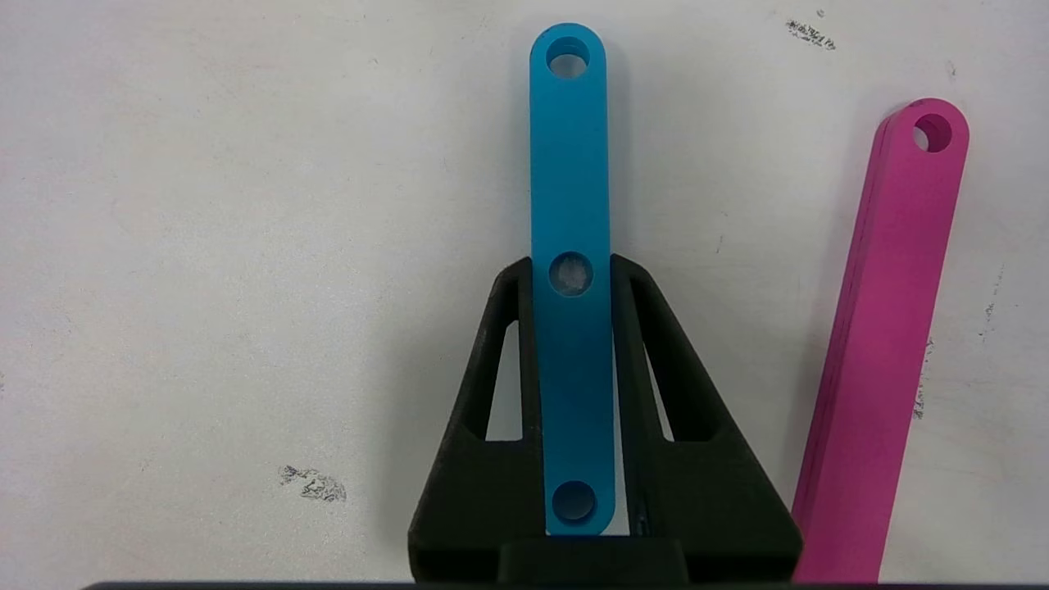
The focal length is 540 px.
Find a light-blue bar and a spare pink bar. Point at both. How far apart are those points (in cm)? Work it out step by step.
Light-blue bar: pixel (571, 204), depth ~ 11.7 cm
Spare pink bar: pixel (884, 345), depth ~ 11.5 cm
Difference in the image plane ~ 7.5 cm
Depth difference = 11.7 - 11.5 = 0.2 cm
Distance = sqrt(difference in the image plane**2 + depth difference**2) = sqrt(7.5**2 + 0.2**2) = 7.5 cm
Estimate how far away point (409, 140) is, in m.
0.125
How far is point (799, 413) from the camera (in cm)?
12.2
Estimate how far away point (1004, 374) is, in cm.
12.2
